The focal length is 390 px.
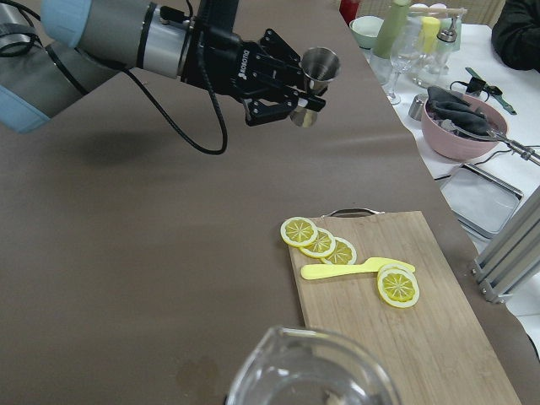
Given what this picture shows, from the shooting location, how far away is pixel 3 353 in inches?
18.38

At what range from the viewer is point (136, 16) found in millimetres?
431

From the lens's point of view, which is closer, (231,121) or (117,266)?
(117,266)

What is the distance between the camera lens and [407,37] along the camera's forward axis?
3.471ft

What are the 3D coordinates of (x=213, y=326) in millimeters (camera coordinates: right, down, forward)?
(-77, 166, 515)

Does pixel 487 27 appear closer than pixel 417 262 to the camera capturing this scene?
No

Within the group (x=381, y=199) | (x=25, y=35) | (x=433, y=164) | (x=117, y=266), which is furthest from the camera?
(x=433, y=164)

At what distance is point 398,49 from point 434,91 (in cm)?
18.0

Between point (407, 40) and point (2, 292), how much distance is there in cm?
106.7

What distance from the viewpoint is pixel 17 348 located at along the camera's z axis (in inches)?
18.61

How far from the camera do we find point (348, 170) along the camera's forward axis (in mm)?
744

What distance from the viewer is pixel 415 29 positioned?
1.07 meters

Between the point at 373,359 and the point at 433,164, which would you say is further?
the point at 433,164

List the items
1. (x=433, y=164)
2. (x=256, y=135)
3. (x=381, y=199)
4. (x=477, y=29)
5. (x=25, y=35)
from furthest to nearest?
(x=477, y=29)
(x=433, y=164)
(x=256, y=135)
(x=381, y=199)
(x=25, y=35)

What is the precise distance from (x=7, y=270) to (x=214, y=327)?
0.990ft

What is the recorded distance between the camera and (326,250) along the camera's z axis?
582 mm

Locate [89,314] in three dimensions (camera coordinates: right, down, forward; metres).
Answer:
(-0.237, 0.148, 0.511)

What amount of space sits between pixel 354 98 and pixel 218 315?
0.61 meters

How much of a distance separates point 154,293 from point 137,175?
0.24 m

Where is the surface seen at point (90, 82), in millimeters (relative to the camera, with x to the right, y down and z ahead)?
(-235, -155, 508)

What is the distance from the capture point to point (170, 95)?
0.85 m

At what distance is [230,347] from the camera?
0.50 metres

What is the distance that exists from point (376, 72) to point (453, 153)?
0.35 m
